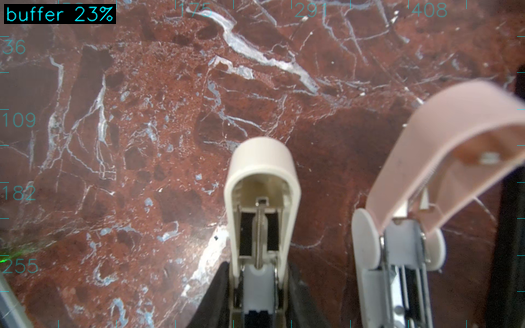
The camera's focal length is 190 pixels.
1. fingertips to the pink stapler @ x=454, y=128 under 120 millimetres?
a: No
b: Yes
b
